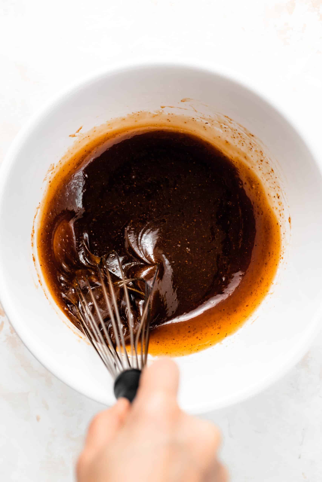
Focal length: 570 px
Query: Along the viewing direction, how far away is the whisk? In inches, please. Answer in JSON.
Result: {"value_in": 18.3}
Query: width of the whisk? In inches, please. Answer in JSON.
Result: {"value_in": 1.9}
